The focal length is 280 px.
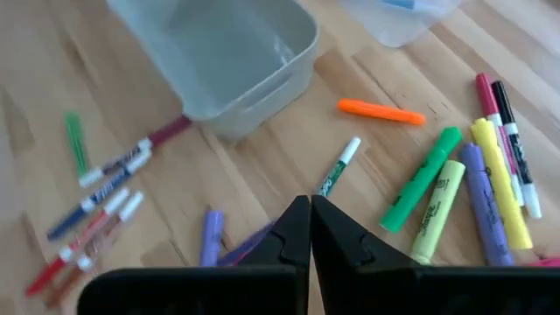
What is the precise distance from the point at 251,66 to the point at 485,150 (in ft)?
0.84

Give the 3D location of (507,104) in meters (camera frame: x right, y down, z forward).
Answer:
(0.222, -0.053, 0.282)

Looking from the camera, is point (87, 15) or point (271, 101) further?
point (87, 15)

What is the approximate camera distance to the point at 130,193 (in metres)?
0.31

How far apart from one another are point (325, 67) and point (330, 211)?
26.5 cm

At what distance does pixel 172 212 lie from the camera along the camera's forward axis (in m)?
0.30

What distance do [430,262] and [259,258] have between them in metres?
0.25

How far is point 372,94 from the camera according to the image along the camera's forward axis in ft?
1.01

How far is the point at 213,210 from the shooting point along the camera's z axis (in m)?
0.29

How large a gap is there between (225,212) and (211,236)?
0.03 meters

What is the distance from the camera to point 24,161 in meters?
0.33

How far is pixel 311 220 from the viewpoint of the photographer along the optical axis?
0.09 meters

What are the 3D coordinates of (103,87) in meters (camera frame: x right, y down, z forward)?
(-0.226, -0.088, 0.349)

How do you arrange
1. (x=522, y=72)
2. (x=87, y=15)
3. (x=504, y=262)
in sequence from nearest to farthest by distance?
(x=504, y=262), (x=522, y=72), (x=87, y=15)

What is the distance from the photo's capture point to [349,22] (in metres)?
0.34

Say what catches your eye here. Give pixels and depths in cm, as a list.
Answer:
- green cap [338,166]: 28.3 cm

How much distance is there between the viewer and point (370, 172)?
0.29 m

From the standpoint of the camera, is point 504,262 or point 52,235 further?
point 52,235
